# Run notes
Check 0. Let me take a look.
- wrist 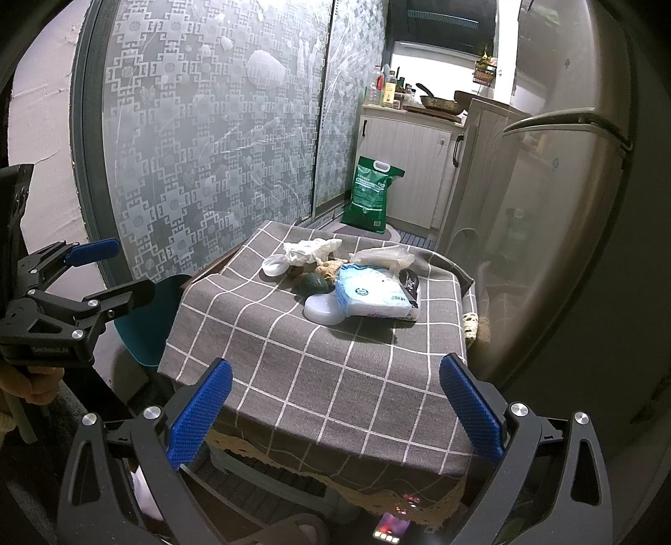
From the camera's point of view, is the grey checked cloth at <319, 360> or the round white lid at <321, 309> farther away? The round white lid
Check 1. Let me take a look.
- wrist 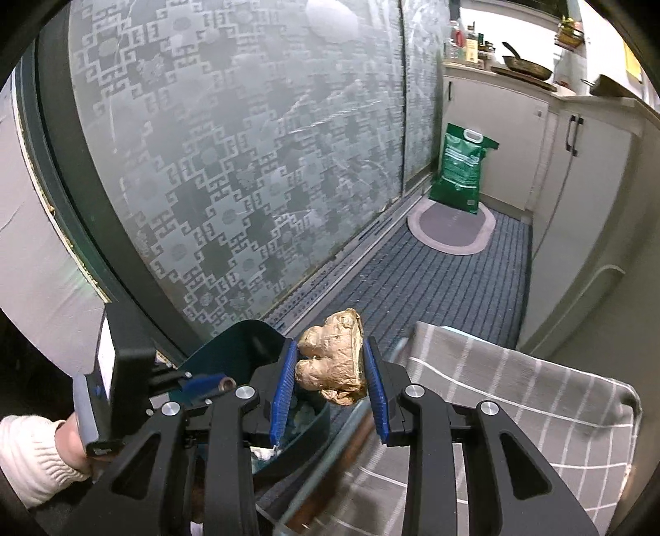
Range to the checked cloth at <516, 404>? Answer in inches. 5.2 inches
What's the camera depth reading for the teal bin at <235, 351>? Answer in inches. 17.2 inches
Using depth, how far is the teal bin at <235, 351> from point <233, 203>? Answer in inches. 10.6 inches
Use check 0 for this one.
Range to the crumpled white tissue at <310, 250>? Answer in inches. 11.2 inches
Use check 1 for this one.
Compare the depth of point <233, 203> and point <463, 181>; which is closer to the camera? Point <233, 203>
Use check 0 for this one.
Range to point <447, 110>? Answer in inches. 47.4 inches
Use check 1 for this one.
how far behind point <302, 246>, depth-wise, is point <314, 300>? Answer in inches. 4.8 inches
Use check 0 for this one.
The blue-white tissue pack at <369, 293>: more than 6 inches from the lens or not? Yes
